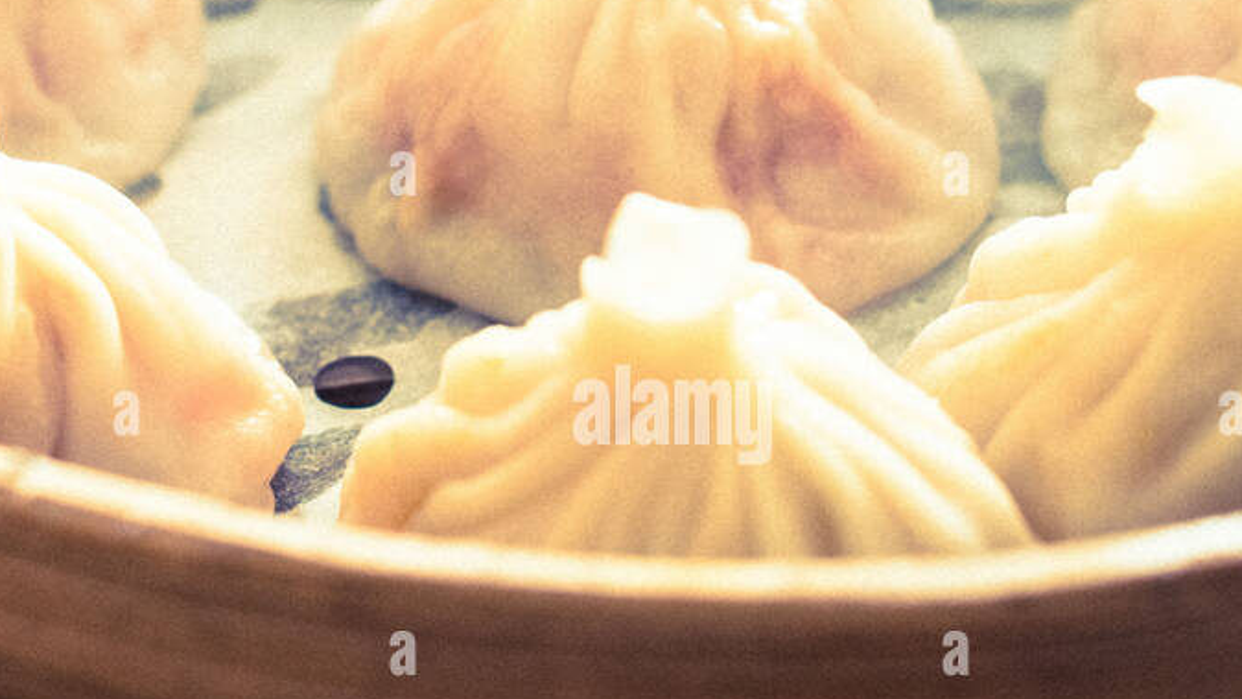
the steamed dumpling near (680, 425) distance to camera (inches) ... 10.0
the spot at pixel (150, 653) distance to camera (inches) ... 8.4
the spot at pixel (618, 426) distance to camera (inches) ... 10.0
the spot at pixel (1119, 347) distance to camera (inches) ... 10.5
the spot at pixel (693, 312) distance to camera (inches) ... 9.7
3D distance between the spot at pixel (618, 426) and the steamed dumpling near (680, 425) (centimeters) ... 0.5
